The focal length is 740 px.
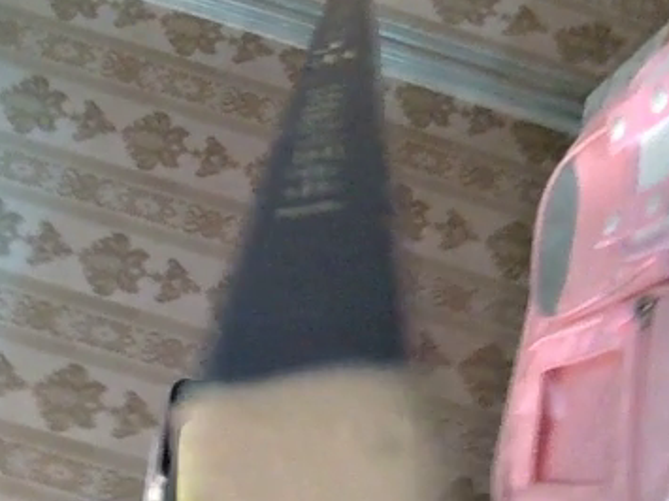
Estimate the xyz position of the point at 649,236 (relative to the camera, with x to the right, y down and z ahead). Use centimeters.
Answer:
(15.0, -0.6, 37.2)

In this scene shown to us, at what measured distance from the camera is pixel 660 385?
32.6cm

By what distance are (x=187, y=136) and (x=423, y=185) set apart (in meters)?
0.259

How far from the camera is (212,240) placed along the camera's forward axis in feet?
2.489

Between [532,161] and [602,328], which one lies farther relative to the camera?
[532,161]

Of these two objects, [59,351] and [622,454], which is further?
[59,351]

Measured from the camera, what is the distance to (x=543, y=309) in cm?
46.7

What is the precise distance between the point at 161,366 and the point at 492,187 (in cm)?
40.9

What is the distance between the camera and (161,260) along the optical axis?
2.432ft

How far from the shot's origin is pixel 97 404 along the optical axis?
0.687m

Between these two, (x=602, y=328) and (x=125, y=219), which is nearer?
(x=602, y=328)

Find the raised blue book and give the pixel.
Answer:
(326, 151)

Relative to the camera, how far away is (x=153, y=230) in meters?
0.749

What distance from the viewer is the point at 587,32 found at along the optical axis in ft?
2.575

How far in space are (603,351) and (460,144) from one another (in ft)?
1.610

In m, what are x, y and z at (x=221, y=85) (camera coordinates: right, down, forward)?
(-0.124, -0.178, 0.810)

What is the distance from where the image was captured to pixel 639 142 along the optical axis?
1.356 ft

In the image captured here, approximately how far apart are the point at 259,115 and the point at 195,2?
0.144 m
